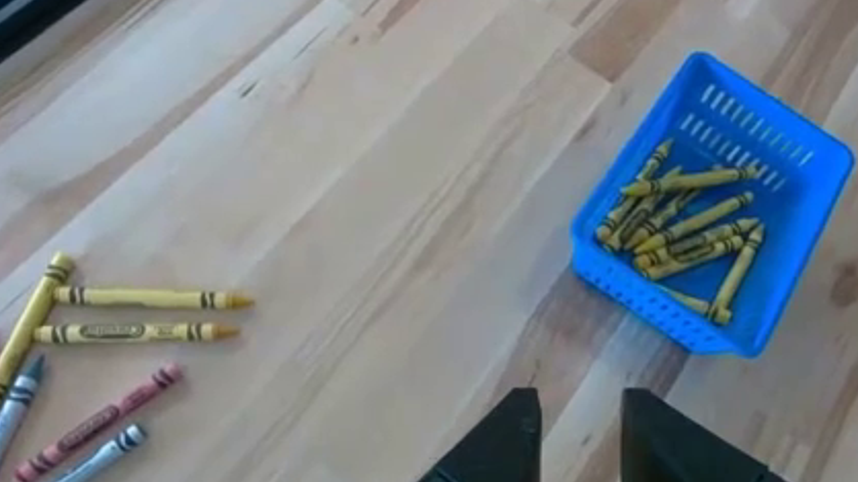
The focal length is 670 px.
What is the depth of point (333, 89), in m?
0.398
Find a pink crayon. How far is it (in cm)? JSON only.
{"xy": [165, 376], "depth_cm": 32.3}
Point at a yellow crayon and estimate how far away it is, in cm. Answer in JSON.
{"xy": [142, 331], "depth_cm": 32.8}
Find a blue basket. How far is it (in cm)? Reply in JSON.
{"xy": [731, 126], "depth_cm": 40.7}
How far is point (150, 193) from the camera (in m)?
0.355
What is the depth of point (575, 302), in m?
0.383
